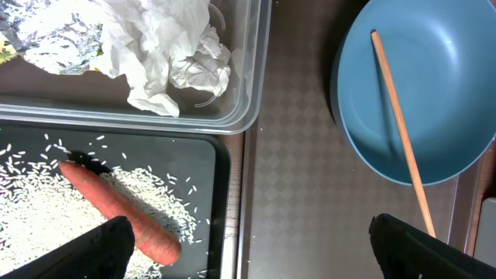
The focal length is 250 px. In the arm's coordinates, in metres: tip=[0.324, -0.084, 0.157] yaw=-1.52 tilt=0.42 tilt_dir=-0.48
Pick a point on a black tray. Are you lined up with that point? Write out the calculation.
Black tray: pixel (187, 155)
Spot straight below the gripper: (212, 157)
Gap right in the picture ≈ -0.025 m
Gap up in the picture ≈ 0.002 m
Picture right, in the arm's axes = (cos(yaw), sin(yaw)) = (cos(-1.52), sin(-1.52)) = (0.051, -0.999)
Picture up, in the arm's axes = (-sin(yaw), cos(yaw)) = (0.999, 0.051)
Move = gap right × picture right + gap up × picture up = -0.025 × (0.051, -0.999) + 0.002 × (0.999, 0.051) = (0.001, 0.025) m
Target = tip + move = (0.324, -0.084) + (0.001, 0.025) = (0.325, -0.059) m
Distance to move = √(0.001² + 0.025²) = 0.025 m
Lined up (within 0.02 m)? 0.025 ≥ 0.02, so no
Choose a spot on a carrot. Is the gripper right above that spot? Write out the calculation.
Carrot: pixel (156, 240)
Spot straight below the gripper: (212, 157)
Gap right in the picture ≈ -0.053 m
Gap up in the picture ≈ -0.070 m
Picture right, in the arm's axes = (cos(yaw), sin(yaw)) = (cos(-1.52), sin(-1.52)) = (0.051, -0.999)
Picture up, in the arm's axes = (-sin(yaw), cos(yaw)) = (0.999, 0.051)
Move = gap right × picture right + gap up × picture up = -0.053 × (0.051, -0.999) + (-0.070) × (0.999, 0.051) = (-0.073, 0.049) m
Target = tip + move = (0.324, -0.084) + (-0.073, 0.049) = (0.251, -0.035) m
Distance to move = √((-0.073)² + 0.049²) = 0.088 m
Lined up (within 0.02 m)? 0.088 ≥ 0.02, so no
